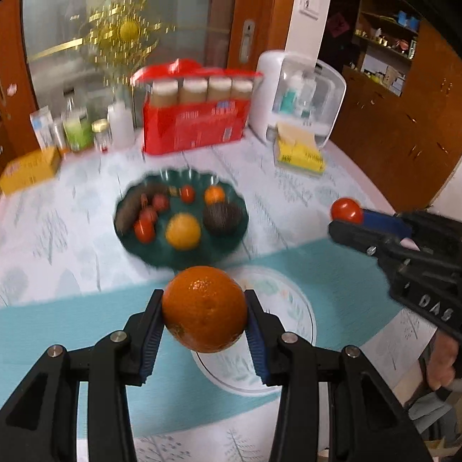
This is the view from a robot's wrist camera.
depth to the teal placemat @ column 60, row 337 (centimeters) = 26.2
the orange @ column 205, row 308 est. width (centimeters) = 4.2
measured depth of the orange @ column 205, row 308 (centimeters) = 9.0
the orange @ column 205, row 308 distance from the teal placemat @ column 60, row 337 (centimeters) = 30.2
